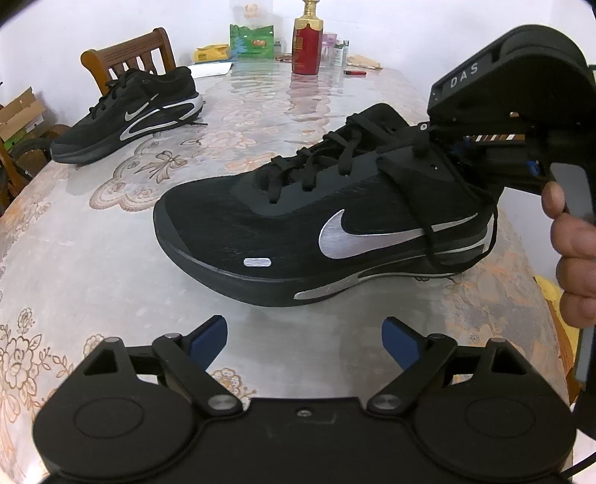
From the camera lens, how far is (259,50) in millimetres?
838

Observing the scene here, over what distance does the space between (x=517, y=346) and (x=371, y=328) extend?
0.495 feet

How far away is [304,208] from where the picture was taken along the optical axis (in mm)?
166

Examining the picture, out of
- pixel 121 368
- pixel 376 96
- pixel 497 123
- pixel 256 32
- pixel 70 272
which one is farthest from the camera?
pixel 256 32

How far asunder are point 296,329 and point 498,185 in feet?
0.580

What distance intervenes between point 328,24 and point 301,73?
42.0 cm

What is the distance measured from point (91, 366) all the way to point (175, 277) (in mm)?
164

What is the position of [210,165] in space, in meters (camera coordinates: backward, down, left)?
(-0.336, -0.117, 0.124)

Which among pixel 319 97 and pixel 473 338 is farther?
pixel 319 97

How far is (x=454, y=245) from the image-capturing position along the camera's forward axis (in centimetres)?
17.5

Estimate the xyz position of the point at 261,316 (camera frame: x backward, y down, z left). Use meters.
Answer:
(-0.205, 0.047, 0.033)

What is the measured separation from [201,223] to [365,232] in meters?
0.110

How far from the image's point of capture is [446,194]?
148mm

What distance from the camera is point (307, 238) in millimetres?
170

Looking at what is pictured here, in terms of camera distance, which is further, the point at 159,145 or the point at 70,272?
the point at 159,145

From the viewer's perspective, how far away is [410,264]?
0.203 meters

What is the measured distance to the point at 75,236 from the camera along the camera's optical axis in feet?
0.796

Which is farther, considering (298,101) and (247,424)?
(298,101)

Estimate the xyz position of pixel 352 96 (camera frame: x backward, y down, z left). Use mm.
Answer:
(-575, -375, -113)

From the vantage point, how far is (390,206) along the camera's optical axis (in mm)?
160

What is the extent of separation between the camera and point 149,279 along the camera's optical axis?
0.714ft

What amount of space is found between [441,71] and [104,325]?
1.350m

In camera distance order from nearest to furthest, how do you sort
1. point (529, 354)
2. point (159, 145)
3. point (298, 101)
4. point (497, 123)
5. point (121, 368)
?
point (121, 368) → point (497, 123) → point (529, 354) → point (159, 145) → point (298, 101)
